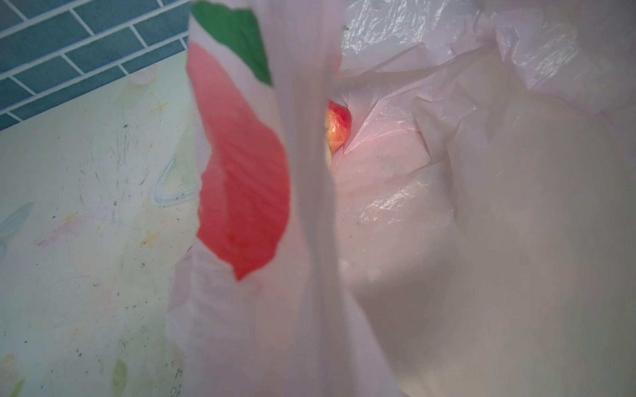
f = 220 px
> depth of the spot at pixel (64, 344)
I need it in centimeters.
approx. 23.6 centimeters
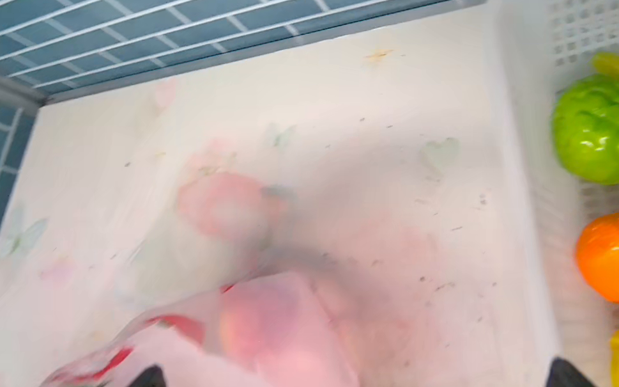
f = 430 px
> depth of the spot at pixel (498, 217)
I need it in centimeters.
approx. 36.6 centimeters
